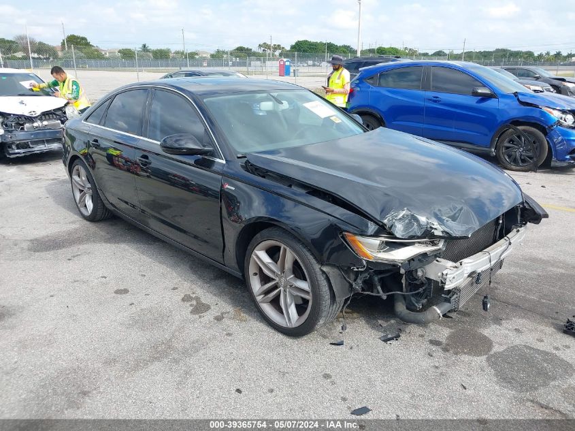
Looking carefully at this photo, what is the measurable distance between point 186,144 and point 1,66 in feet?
87.2

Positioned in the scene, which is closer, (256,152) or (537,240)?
(256,152)

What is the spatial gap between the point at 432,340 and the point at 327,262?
971mm

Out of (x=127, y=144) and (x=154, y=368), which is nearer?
(x=154, y=368)

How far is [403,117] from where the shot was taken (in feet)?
28.2

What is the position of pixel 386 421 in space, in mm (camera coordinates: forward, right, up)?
(2434, 516, -1075)

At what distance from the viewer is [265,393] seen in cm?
264

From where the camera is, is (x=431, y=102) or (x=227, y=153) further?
(x=431, y=102)

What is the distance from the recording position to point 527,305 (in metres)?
3.54

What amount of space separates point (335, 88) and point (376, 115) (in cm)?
96

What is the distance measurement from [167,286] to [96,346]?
2.97 feet

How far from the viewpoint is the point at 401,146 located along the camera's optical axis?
380cm

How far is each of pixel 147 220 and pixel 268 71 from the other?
36.6 meters

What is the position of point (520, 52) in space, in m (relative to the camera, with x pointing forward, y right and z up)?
(44.38, 22.26, 15.57)

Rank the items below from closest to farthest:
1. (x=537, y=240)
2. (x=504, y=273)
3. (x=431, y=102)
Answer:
(x=504, y=273) < (x=537, y=240) < (x=431, y=102)

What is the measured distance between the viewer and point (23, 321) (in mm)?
3418

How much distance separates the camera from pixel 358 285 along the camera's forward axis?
2850mm

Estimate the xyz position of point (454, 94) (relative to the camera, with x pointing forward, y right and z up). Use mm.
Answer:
(7988, 2874, 2068)

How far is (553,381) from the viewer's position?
2.69 metres

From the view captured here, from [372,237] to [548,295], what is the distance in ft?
6.39

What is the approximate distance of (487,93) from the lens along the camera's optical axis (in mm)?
7602

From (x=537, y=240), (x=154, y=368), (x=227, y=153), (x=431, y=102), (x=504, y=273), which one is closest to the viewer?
(x=154, y=368)

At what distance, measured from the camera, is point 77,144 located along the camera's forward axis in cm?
527
